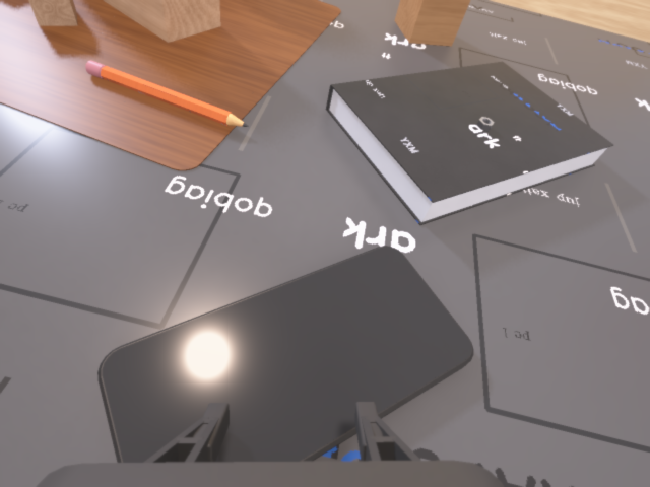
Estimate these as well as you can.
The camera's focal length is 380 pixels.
straight-line distance the nut at pixel <484, 124> to the phone at pixel <286, 362>	22 cm
depth of the book at pixel <448, 142>	26 cm
depth of the phone at pixel <286, 362>	17 cm
distance the book at pixel <448, 142> to the cube at pixel <431, 20>	20 cm
